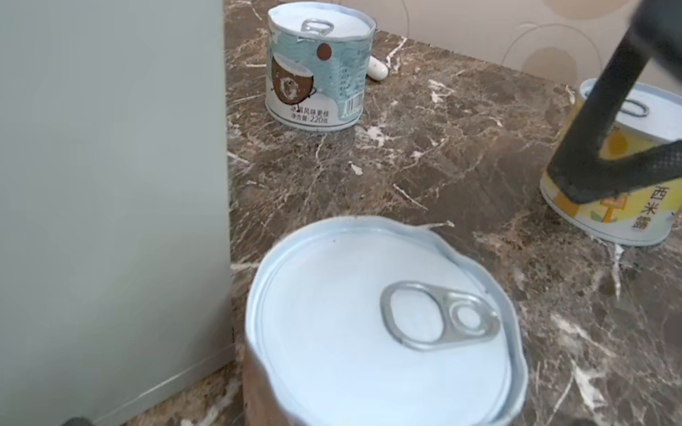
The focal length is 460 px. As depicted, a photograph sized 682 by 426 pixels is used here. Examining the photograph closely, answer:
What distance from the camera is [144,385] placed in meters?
0.156

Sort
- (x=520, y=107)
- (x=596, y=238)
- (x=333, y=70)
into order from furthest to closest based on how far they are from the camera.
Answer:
(x=520, y=107), (x=333, y=70), (x=596, y=238)

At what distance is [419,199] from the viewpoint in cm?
27.6

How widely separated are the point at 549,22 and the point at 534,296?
373mm

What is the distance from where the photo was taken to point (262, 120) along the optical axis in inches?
12.83

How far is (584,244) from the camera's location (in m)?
0.262

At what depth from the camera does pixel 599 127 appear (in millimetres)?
149

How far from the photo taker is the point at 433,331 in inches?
4.99

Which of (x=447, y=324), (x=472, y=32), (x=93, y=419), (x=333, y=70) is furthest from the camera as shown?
(x=472, y=32)

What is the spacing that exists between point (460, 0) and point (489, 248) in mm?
373

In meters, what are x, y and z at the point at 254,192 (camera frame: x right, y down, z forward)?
(-0.050, -0.011, 0.262)

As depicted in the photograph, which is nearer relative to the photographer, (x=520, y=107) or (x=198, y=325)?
(x=198, y=325)

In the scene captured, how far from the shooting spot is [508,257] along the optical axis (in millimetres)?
247

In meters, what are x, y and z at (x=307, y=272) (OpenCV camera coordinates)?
(-0.010, 0.016, 0.135)

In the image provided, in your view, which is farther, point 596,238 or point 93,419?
point 596,238

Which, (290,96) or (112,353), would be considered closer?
(112,353)

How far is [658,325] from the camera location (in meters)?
0.223

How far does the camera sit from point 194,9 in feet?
0.331

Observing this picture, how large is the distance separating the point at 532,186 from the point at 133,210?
25.3cm

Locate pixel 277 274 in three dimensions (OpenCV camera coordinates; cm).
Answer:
(-1.8, 1.6, 13.2)

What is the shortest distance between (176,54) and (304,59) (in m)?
0.199

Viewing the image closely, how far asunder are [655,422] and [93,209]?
20.9 centimetres

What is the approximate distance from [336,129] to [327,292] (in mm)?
209
